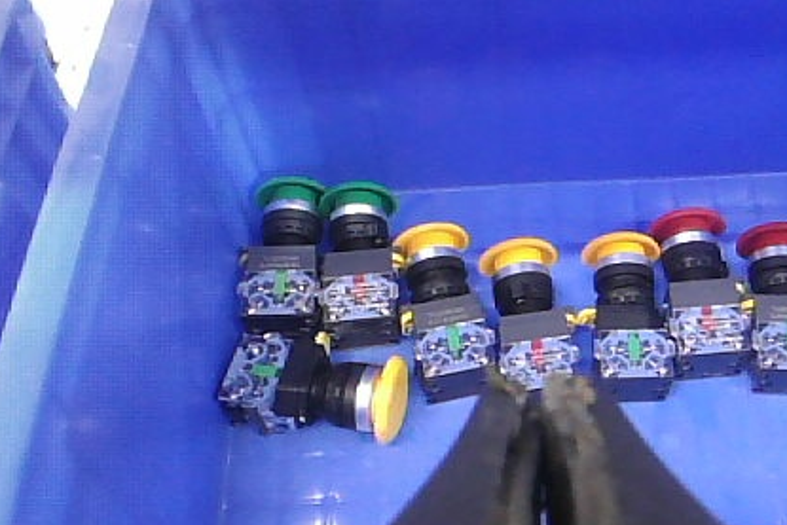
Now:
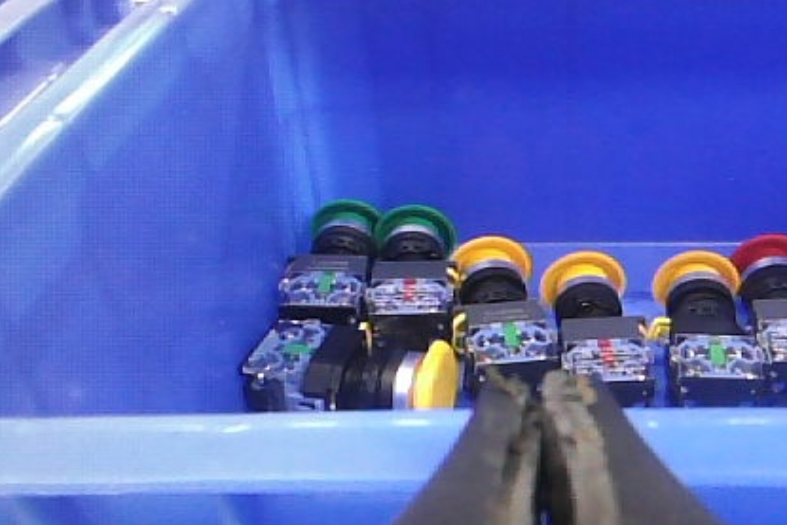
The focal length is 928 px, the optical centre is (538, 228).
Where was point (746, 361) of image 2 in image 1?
[659, 355]
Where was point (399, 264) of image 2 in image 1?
[346, 255]
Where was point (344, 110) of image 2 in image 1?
[275, 96]
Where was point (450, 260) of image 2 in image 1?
[394, 245]
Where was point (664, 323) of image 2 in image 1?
[590, 313]
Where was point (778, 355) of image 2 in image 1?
[687, 347]
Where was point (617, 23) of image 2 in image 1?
[545, 16]
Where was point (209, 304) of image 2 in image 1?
[181, 373]
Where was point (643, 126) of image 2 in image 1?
[574, 96]
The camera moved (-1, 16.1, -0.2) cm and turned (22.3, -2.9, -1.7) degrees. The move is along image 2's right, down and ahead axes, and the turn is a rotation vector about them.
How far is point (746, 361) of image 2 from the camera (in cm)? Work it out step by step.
Match in image 1: (659, 355)
Lens distortion: small
With the camera's turn undone = (659, 355) rotated by (-22.3, 2.9, 1.7) degrees = (719, 774)
Shift in y = 774 - 361 = 413 px
Pixels from centre = 774 - 228 = 546 px
Depth = (focal length · move down - pixels from centre · move ahead) / shift = (928 · 16.1 - 546 · (-0.2)) / 413 = (14940.8 - (-109.2)) / 413 = 15050 / 413 = 36.4 cm
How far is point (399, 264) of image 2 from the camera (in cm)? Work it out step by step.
Match in image 1: (346, 255)
Lens distortion: small
With the camera's turn undone = (346, 255) rotated by (-22.3, 2.9, 1.7) degrees = (373, 633)
Shift in y = 633 - 264 = 369 px
Pixels from centre = 633 - 228 = 405 px
Depth = (focal length · move down - pixels from centre · move ahead) / shift = (928 · 16.1 - 405 · (-0.2)) / 369 = (14940.8 - (-81)) / 369 = 15021.8 / 369 = 40.7 cm
